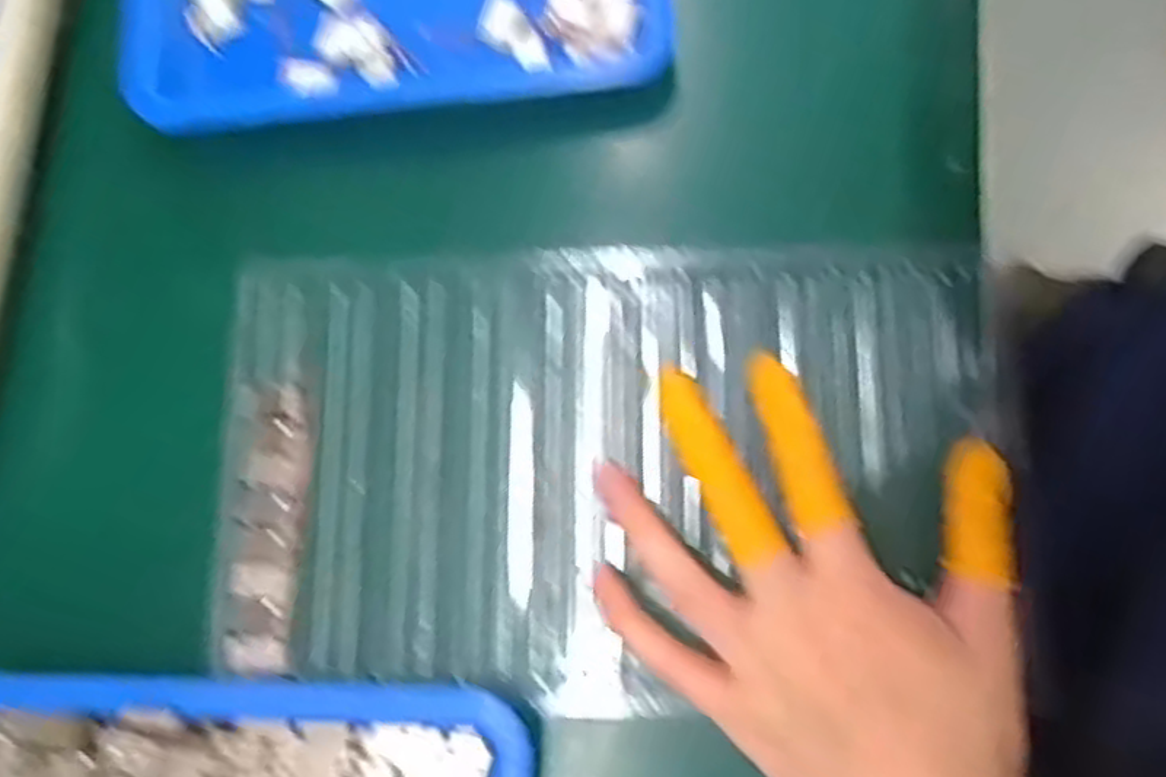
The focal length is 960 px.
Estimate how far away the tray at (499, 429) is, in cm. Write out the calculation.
Edge pixels: (223, 419), (998, 419)
Real size: about 28.5 cm
Apparent size = 998 - 223 = 775 px
Distance from the camera = focal length * real size / apparent size = 960 * 28.5 / 775 = 35.3 cm
